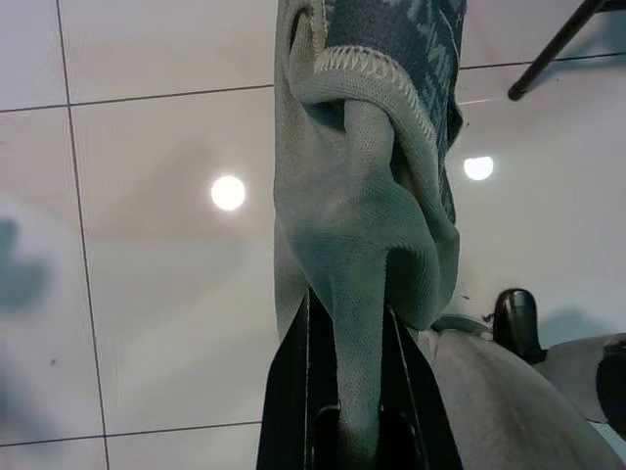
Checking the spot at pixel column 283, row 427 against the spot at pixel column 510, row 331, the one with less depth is the spot at pixel column 283, row 427.
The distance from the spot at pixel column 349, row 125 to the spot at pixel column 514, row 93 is 0.729 m.
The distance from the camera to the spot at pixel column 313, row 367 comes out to 0.071 m.
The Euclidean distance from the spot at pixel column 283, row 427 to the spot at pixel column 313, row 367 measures 0.011 m.
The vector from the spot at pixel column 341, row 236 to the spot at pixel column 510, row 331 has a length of 0.714 m.
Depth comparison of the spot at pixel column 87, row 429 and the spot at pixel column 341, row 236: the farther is the spot at pixel column 87, row 429.
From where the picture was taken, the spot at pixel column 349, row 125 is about 0.086 m away.
